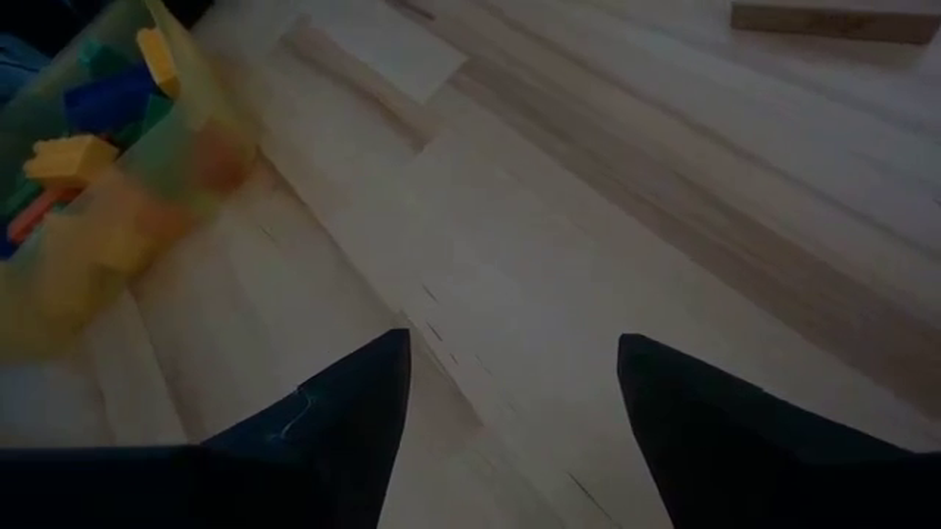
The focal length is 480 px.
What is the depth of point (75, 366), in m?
0.333
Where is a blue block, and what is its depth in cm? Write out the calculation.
Location: (106, 103)
Edges: (68, 119), (155, 87)
Apparent size = √((155 − 68)² + (119 − 87)²) = 93 px
Real size ≈ 6.2 cm
Depth = focal length × real size / apparent size = 480 × 6.2 / 93 = 32.0 cm
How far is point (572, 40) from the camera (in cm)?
26.3
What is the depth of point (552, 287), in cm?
21.6
